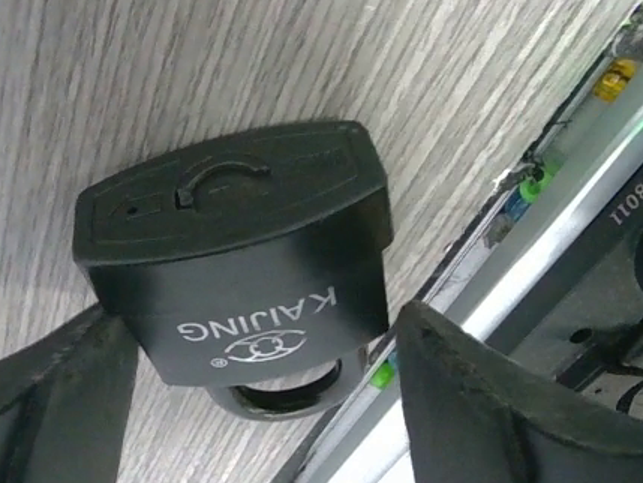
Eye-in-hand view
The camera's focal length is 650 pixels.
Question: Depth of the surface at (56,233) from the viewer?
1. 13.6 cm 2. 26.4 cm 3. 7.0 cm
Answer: 1.

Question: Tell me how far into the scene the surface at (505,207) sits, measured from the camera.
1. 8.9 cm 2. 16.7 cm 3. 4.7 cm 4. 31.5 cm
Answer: 2.

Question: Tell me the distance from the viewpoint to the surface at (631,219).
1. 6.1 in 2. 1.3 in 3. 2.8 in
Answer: 1.

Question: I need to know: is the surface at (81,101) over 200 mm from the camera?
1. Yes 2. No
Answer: 2.

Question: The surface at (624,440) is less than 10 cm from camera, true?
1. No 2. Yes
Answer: 2.

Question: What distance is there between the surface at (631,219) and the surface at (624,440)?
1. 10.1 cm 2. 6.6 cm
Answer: 1.

